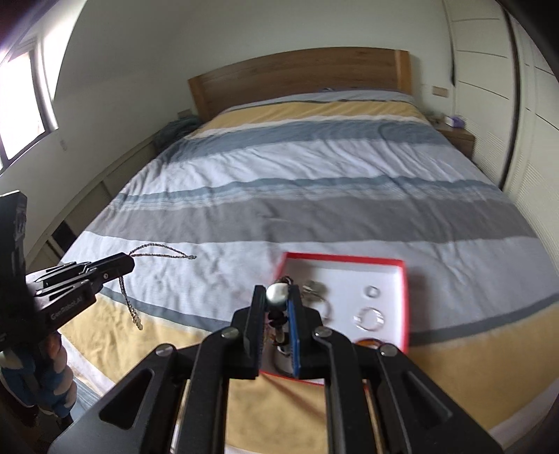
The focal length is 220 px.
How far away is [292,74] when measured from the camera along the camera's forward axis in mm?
1339

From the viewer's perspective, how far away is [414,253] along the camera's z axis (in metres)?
0.347

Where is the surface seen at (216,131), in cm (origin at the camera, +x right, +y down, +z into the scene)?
(-39.7, -68.9, 126.6)

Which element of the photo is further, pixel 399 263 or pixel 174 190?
pixel 174 190

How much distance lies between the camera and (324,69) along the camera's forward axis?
1.256 meters

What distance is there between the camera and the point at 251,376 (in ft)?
0.199

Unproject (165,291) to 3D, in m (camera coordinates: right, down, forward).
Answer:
(-0.236, 0.120, 0.402)

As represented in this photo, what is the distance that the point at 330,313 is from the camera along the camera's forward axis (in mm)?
313

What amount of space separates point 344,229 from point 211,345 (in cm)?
40.6

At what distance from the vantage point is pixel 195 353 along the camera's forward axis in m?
0.064

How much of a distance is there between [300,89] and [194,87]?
0.940m

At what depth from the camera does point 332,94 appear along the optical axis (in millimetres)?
1213

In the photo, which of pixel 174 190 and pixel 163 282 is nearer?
pixel 163 282

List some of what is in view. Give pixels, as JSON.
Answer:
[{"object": "beaded bracelet", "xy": [277, 292]}]

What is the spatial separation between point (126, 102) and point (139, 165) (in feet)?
2.066

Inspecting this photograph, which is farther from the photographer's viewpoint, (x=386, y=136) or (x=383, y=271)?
(x=386, y=136)

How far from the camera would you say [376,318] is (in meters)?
0.287

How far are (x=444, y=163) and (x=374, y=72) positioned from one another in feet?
3.824
